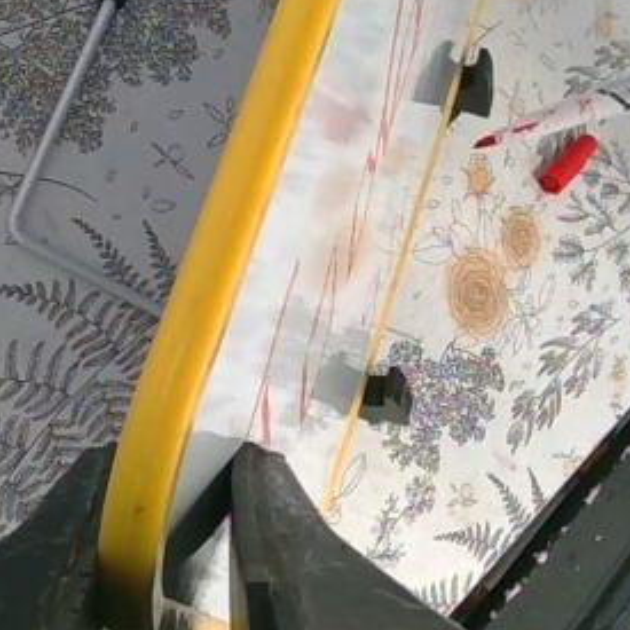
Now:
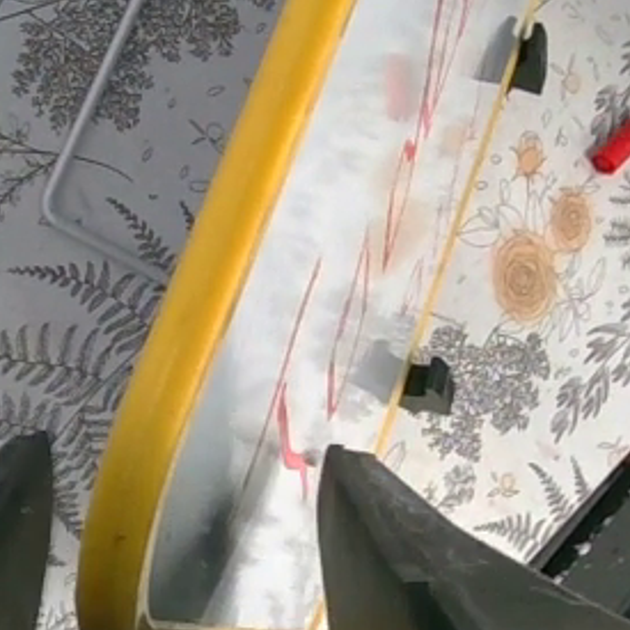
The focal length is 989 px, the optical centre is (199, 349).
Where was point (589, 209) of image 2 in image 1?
[538, 227]
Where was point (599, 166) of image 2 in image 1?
[545, 186]
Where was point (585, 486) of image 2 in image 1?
[541, 496]
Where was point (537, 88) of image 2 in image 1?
[484, 111]
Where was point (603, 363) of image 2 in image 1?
[555, 375]
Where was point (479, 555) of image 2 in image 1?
on the gripper
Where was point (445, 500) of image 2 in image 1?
[406, 510]
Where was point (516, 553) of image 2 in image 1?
[477, 561]
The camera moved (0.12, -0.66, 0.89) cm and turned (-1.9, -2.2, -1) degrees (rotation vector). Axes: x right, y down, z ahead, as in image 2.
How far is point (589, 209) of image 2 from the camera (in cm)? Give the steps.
Same point in image 1: (538, 227)
Lens distortion: small
Corrected for the turn = (538, 227) rotated by (1.9, 2.2, 1) degrees = (585, 198)
Parallax in y = 198 − 209 = -11 px
Pixels from centre = 198 − 349 = -151 px
Depth = (focal length × move down − pixels from centre × move ahead) ÷ parallax = (989 × (-0.66) − (-151) × 0.89) ÷ (-11) = (-652.74 − (-134.39)) ÷ (-11) = -518.35 ÷ (-11) = 47.1 cm
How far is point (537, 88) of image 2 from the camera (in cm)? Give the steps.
Same point in image 1: (484, 111)
Lens distortion: small
Corrected for the turn = (484, 111) rotated by (1.9, 2.2, 1) degrees = (533, 78)
Parallax in y = 78 − 88 = -10 px
Pixels from centre = 78 − 349 = -271 px
Depth = (focal length × move down − pixels from centre × move ahead) ÷ parallax = (989 × (-0.66) − (-271) × 0.89) ÷ (-10) = (-652.74 − (-241.19)) ÷ (-10) = -411.55 ÷ (-10) = 41.2 cm
